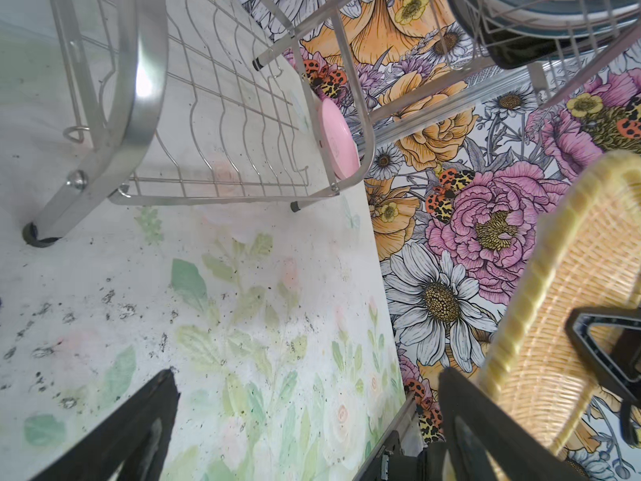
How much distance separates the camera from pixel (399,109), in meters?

It's 0.346 meters away.

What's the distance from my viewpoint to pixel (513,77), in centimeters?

Approximately 73.4 centimeters.

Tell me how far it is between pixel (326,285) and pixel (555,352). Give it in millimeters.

Roughly 310 millimeters in a straight line.

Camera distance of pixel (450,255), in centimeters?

77.7 centimeters.

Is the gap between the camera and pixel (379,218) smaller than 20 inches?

nope

